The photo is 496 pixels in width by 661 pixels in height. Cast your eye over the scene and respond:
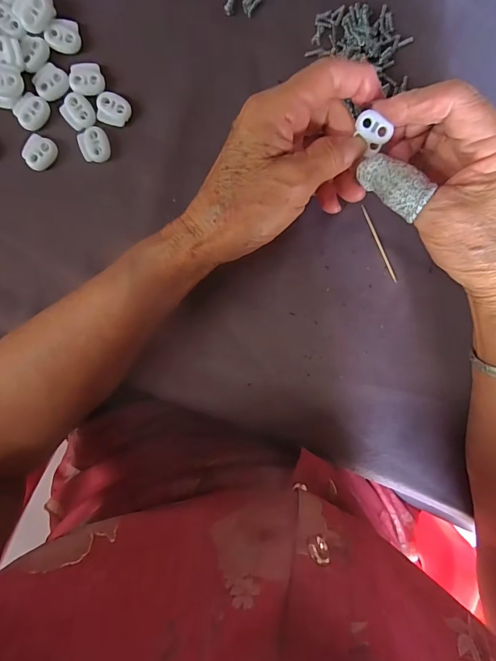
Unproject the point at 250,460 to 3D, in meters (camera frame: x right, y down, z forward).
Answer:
(0.002, 0.103, 0.296)

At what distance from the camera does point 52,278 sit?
0.27 metres

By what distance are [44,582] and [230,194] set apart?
19.9 cm

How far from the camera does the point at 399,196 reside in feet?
0.70

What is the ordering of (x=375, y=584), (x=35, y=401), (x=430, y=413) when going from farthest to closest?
(x=430, y=413)
(x=35, y=401)
(x=375, y=584)

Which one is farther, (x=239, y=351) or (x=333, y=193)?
(x=239, y=351)

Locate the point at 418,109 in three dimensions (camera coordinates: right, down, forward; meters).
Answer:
(0.092, -0.119, 0.199)

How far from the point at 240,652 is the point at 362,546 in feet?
0.27

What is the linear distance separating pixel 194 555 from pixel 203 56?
304 millimetres

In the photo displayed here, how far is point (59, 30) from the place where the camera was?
242 mm

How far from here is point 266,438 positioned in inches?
11.54

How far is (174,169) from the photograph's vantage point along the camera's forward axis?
0.26 metres

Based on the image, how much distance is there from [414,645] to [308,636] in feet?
0.16

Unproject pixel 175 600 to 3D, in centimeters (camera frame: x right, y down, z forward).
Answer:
(-3.1, 11.7, 16.3)

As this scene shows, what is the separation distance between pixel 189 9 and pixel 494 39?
8.54 inches

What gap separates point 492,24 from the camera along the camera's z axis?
26.4 cm

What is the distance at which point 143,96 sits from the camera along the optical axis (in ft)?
0.83

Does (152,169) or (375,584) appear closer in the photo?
(375,584)

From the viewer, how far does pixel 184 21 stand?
25.0 centimetres

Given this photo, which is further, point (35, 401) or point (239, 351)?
point (239, 351)

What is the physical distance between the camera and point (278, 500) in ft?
0.70

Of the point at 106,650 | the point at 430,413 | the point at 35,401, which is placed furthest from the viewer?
the point at 430,413

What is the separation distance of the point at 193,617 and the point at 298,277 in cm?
20.7
